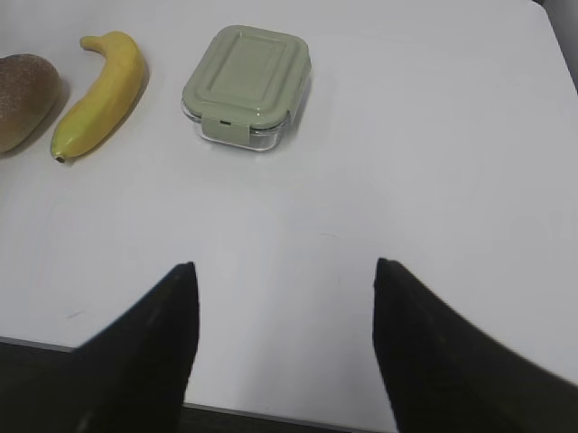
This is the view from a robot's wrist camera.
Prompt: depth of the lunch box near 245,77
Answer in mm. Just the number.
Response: 432

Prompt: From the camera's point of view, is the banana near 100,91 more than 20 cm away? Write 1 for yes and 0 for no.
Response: 1

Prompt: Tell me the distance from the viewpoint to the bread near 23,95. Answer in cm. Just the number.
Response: 41.4

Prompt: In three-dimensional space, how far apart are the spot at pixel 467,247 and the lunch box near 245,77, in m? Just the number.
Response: 0.261

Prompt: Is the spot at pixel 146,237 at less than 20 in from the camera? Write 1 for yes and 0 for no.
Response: 1

